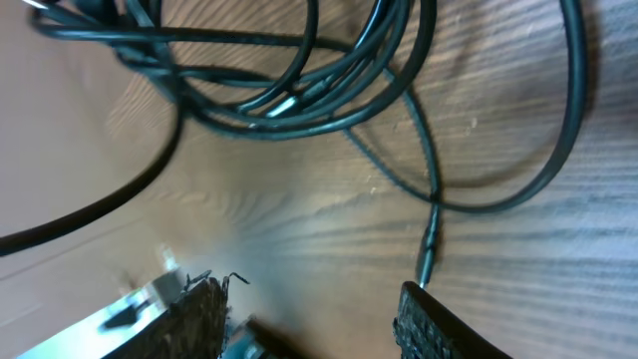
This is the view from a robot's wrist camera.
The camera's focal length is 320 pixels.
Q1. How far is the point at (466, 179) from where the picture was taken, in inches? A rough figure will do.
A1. The point at (466, 179) sits about 5 inches away.

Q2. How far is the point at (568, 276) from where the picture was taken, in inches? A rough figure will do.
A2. The point at (568, 276) sits about 5 inches away.

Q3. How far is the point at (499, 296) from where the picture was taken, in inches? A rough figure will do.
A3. The point at (499, 296) sits about 6 inches away.

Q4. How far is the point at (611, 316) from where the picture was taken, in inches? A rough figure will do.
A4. The point at (611, 316) sits about 5 inches away.

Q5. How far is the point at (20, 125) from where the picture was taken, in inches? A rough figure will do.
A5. The point at (20, 125) sits about 25 inches away.

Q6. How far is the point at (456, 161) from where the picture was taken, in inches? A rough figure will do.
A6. The point at (456, 161) sits about 5 inches away.

